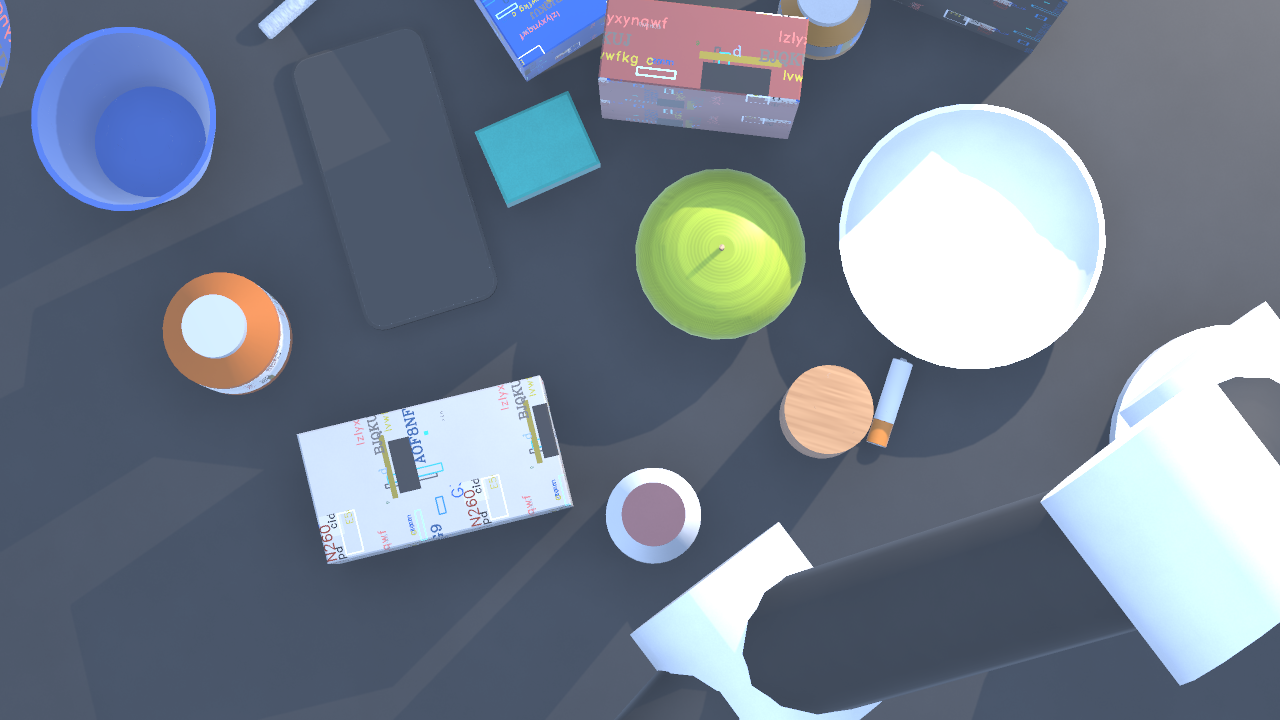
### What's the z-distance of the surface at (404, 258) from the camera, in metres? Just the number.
2.17

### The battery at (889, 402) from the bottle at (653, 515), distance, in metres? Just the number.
0.19

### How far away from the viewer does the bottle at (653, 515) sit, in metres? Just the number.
2.03

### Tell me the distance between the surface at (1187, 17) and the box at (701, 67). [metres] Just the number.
0.31

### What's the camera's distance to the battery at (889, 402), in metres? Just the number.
2.16

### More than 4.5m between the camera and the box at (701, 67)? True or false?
False

